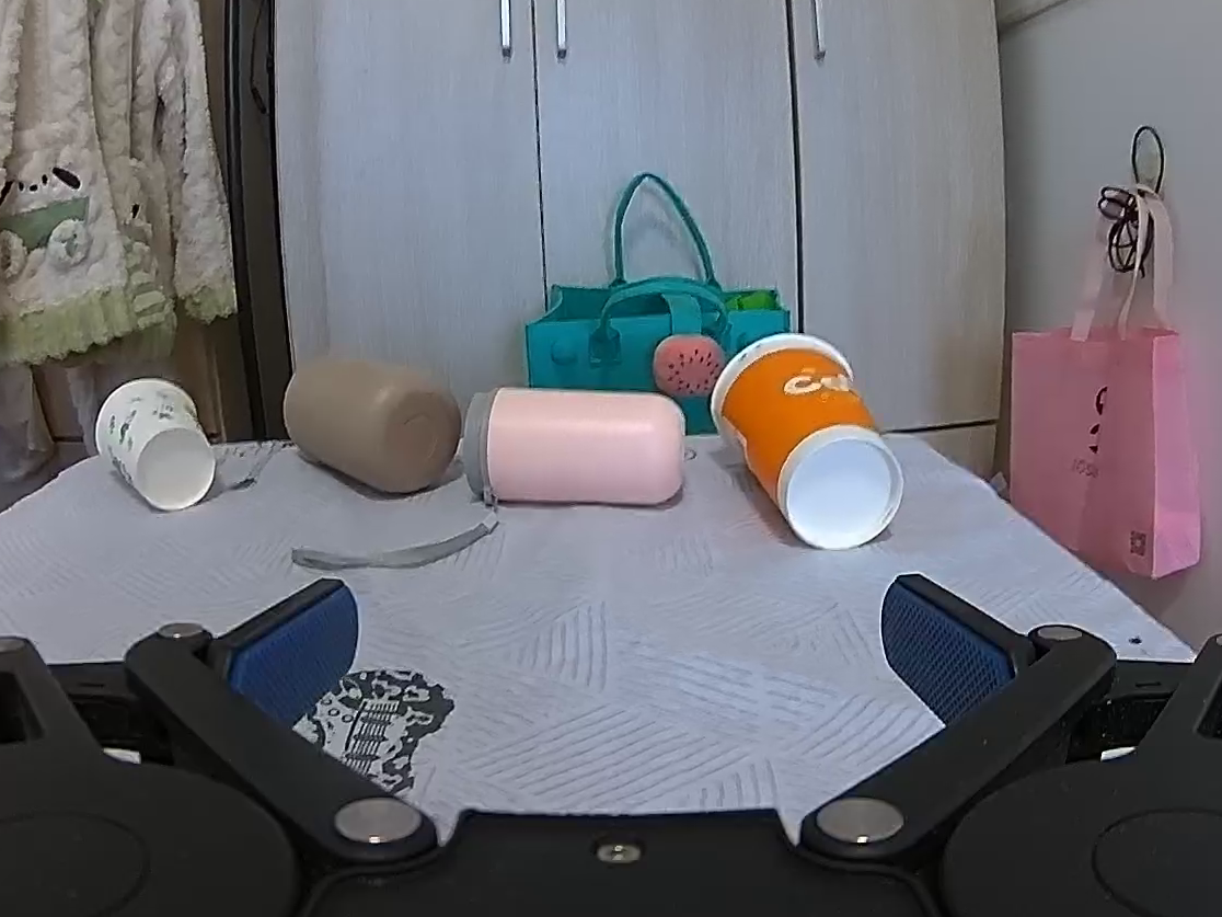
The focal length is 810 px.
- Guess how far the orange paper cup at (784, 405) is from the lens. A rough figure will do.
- 41 cm
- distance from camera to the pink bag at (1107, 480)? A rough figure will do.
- 81 cm
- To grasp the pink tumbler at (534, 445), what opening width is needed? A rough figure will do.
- 6 cm
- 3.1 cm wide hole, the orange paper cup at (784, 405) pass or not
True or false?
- false
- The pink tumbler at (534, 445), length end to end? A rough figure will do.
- 12 cm
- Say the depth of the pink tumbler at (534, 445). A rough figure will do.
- 42 cm
